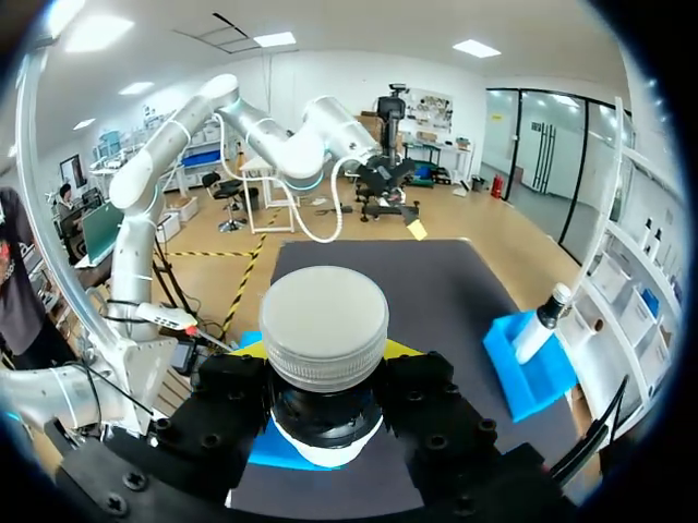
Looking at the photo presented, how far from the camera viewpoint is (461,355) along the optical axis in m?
0.402

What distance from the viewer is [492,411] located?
0.926 feet

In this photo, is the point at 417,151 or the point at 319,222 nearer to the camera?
the point at 319,222

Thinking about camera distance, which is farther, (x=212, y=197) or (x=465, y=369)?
(x=212, y=197)

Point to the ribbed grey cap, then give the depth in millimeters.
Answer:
[323, 320], 74 millimeters

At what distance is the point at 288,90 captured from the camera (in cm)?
337.2

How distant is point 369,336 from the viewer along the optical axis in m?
0.069

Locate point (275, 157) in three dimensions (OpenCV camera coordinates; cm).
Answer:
(-14.9, -23.9, 51.5)

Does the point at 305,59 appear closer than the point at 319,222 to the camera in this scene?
No

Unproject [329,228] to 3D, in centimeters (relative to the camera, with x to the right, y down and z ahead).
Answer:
(-6.9, -29.0, 247.6)

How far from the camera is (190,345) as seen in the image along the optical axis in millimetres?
792

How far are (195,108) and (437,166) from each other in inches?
169.87

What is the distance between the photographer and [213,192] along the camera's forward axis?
7.795 feet

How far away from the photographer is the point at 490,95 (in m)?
3.126

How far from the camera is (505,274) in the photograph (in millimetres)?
1819

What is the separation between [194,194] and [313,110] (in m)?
4.098

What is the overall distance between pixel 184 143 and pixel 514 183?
471.1 cm

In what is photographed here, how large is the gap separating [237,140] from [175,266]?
287.0 centimetres
